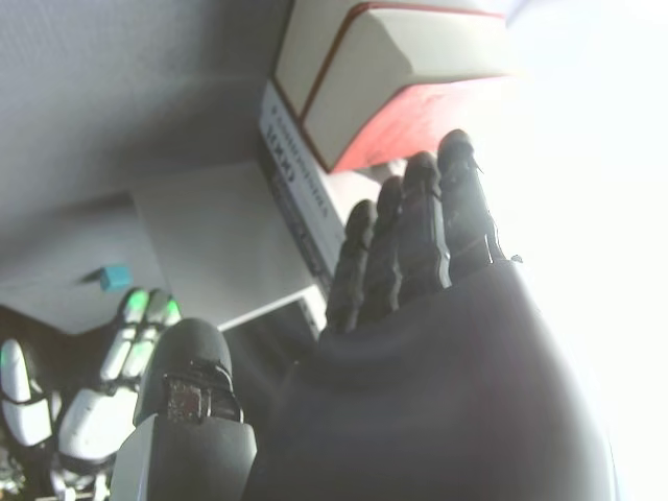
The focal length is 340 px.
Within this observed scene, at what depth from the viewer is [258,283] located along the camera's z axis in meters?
0.282

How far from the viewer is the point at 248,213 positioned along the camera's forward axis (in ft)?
0.987

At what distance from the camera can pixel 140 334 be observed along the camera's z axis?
0.261 m

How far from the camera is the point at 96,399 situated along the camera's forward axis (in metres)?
0.243

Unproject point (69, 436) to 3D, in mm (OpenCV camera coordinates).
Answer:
(-210, 124, 245)

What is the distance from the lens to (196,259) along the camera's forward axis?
0.264m

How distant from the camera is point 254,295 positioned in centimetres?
27.6

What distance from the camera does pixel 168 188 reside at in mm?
287

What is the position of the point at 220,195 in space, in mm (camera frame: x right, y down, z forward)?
(-119, -62, 300)

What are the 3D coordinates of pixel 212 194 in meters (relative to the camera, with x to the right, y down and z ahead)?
(-0.125, -0.062, 0.297)

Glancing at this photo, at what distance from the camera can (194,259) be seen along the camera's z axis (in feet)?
0.865

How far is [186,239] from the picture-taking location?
26.9 centimetres
